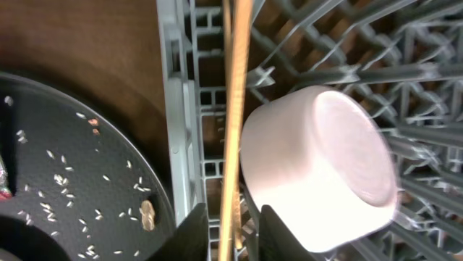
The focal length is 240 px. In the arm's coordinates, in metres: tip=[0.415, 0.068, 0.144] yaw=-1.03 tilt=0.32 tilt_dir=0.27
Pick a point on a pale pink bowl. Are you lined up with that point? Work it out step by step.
Pale pink bowl: at (317, 165)
Where the gripper would land: (217, 148)
Gap right in the picture ~ 0.051 m
Gap up in the picture ~ 0.011 m (measured parallel to the ground, though from here the point appears below the landing spot)
Picture right, in the arm's axes = (cos(yaw), sin(yaw)) = (cos(-1.03), sin(-1.03)) = (0.515, -0.857)
Picture up, in the arm's axes = (-sin(yaw), cos(yaw)) = (0.857, 0.515)
Move = gap right * picture right + gap up * picture up = 0.051 * (0.515, -0.857) + 0.011 * (0.857, 0.515) = (0.036, -0.038) m
Target = tip + move = (0.415, 0.068) + (0.036, -0.038) = (0.451, 0.030) m
Distance to move = sqrt(0.036**2 + (-0.038)**2) = 0.052 m
Lined up (within 0.02 m)? 0.052 >= 0.02, so no
